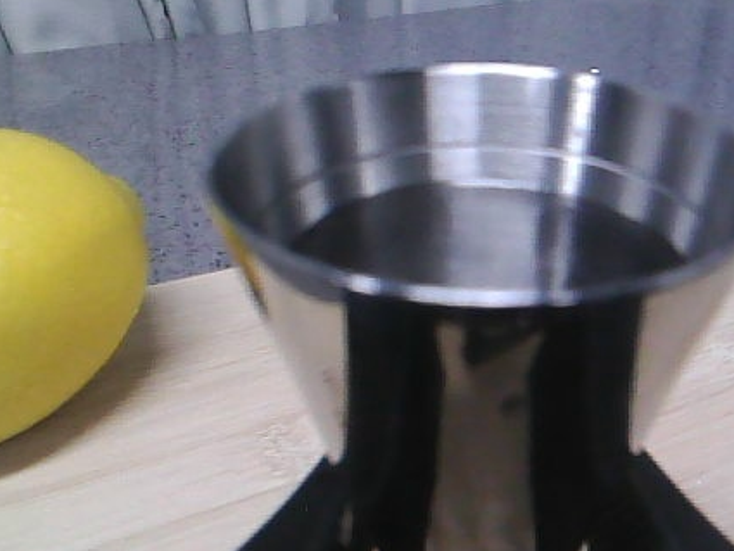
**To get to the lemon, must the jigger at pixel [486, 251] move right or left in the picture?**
left

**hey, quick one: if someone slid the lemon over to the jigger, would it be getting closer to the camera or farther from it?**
closer

